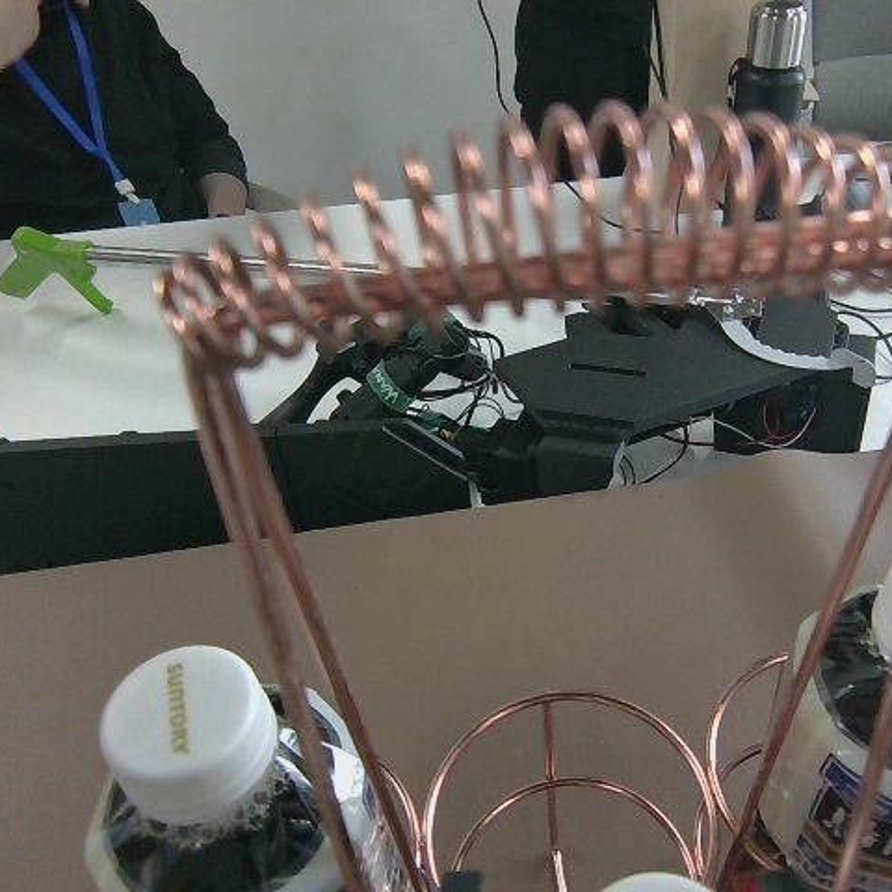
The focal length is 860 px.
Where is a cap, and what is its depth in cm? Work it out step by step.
Position in the image: (190, 725)
Endpoints: (148, 662), (230, 808)
Apparent size = √((230 − 148)² + (808 − 662)²) = 167 px
Real size ≈ 3.3 cm
Distance from the camera = focal length × real size / apparent size = 860 × 3.3 / 167 = 17.0 cm
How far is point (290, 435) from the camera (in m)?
0.499
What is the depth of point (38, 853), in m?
0.359
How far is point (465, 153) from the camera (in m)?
0.092
